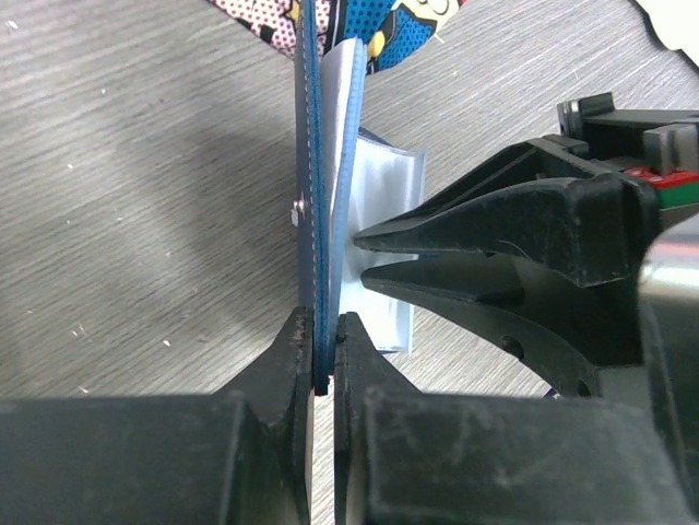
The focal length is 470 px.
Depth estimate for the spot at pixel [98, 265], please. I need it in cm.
Around 17.9 cm
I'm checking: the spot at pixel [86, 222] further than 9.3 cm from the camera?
Yes
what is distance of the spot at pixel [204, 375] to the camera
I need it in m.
Around 0.200 m
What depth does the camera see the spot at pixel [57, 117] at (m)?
Around 0.172 m
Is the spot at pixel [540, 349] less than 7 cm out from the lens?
No
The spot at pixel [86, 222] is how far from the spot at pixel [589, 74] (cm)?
Around 35.9 cm
